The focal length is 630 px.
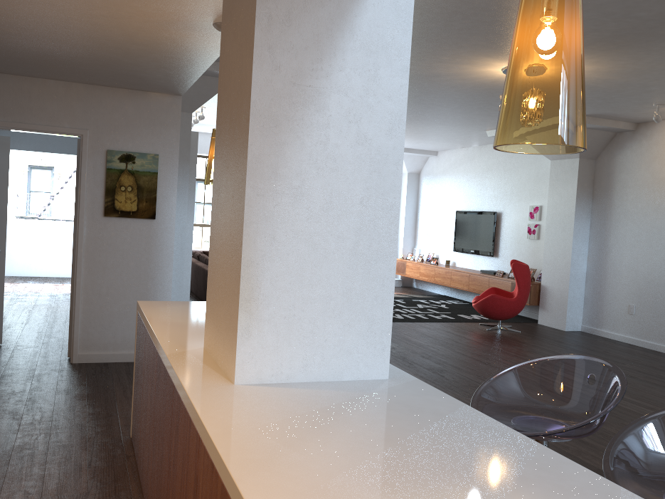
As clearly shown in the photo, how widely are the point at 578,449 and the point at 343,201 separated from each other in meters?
3.00

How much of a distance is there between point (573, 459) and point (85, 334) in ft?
13.6

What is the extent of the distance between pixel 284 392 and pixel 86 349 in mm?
4147

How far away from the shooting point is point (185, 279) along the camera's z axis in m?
7.90

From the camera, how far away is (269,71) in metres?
2.16

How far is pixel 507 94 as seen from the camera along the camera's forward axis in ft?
3.41

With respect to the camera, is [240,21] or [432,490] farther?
[240,21]

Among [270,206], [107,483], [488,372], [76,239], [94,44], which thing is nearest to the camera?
[270,206]

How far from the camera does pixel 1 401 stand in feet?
14.7

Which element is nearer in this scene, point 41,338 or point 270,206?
point 270,206

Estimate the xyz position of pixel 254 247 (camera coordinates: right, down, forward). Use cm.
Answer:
(-27, -1, 219)

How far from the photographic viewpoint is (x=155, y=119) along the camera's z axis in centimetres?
578

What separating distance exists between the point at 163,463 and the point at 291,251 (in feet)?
3.39

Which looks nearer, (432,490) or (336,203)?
(432,490)

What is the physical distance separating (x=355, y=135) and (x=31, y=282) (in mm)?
10141

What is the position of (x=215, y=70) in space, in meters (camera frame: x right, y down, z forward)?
(-1.22, -1.86, 6.53)

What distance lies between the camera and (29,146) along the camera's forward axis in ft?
25.9

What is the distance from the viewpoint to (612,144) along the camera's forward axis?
9060mm

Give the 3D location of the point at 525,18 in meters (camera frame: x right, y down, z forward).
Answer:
(0.31, -0.37, 1.02)

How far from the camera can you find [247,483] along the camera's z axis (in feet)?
4.63

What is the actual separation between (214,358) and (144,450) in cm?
103

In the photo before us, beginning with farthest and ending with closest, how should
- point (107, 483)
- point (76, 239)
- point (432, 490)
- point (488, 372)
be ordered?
point (488, 372) → point (76, 239) → point (107, 483) → point (432, 490)

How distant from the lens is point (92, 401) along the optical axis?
15.1 ft
